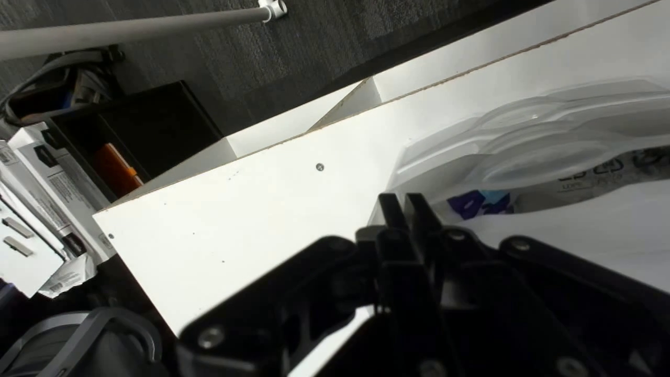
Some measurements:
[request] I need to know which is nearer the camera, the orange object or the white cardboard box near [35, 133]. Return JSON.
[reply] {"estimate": "white cardboard box"}
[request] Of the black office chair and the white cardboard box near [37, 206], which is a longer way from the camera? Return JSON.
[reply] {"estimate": "black office chair"}
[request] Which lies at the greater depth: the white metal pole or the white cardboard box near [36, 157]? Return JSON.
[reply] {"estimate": "white cardboard box"}
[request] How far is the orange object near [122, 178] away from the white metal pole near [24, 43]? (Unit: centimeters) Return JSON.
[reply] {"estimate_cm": 52.4}
